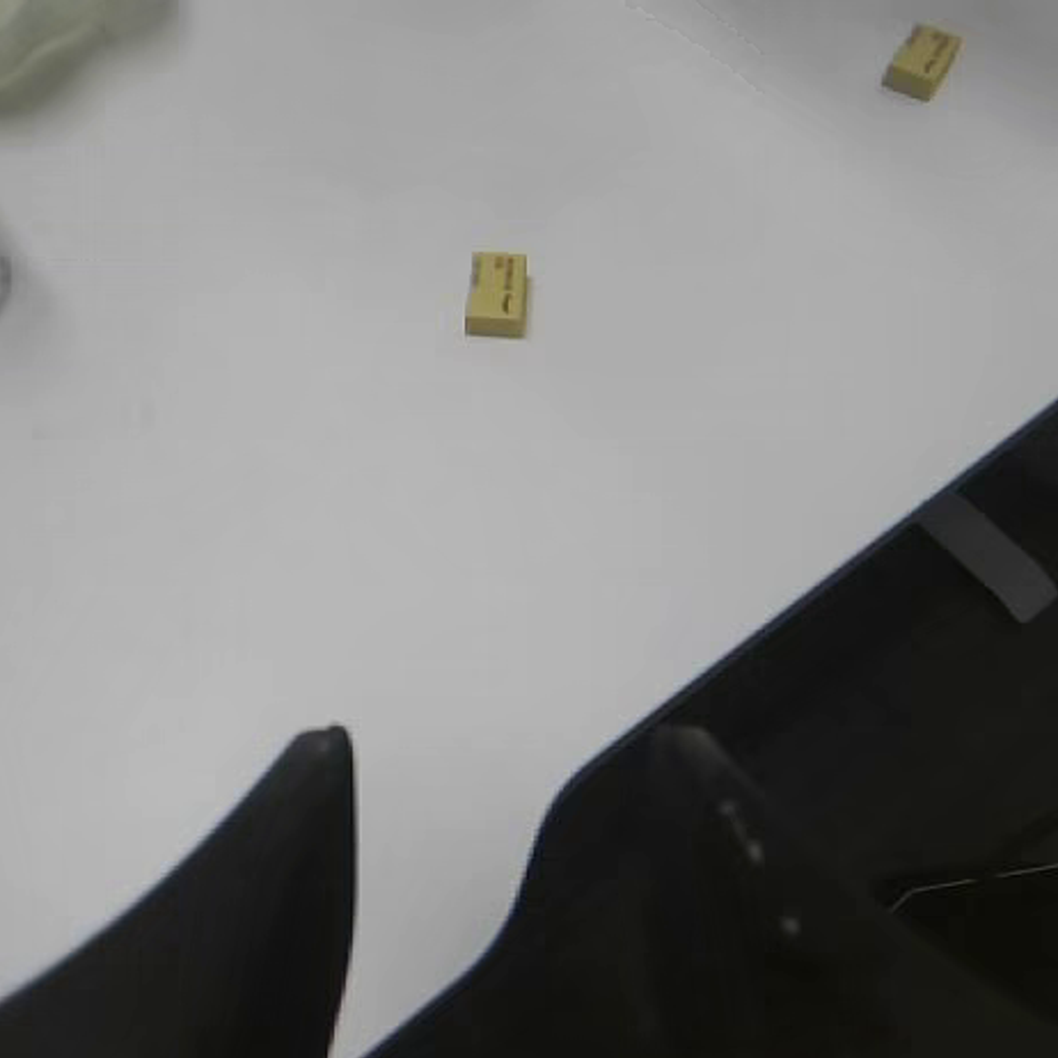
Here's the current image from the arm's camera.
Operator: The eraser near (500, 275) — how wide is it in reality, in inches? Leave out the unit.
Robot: 0.8
